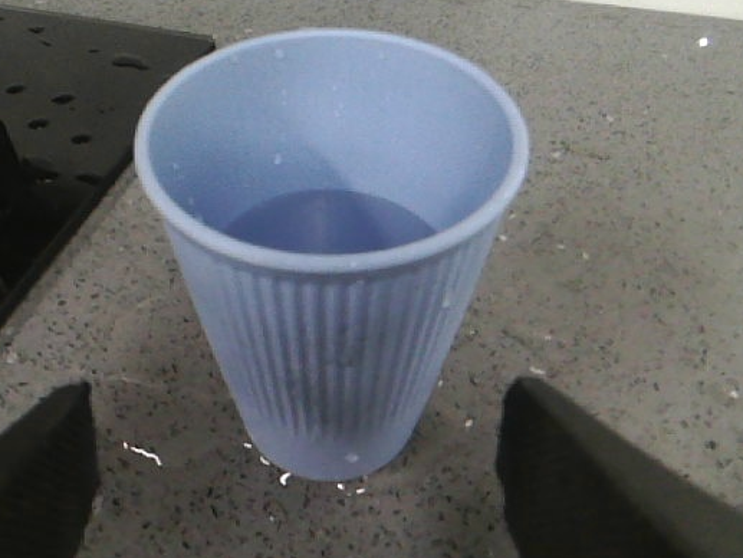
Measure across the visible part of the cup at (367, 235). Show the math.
True span ≈ 9.9 cm
Opposite edges: (282, 34), (432, 387)
Span in pixels = √((432 - 282)² + (387 - 34)²) = 384 px
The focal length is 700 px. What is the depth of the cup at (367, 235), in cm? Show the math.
Depth = focal length × true span / span in pixels = 700 × 9.9 / 384 = 18.0 cm
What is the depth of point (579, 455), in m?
0.09
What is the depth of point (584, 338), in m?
0.24
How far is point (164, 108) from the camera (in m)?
0.16
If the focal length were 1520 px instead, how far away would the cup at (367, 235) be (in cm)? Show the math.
Depth = focal length × true span / span in pixels = 1520 × 9.9 / 384 = 39.2 cm
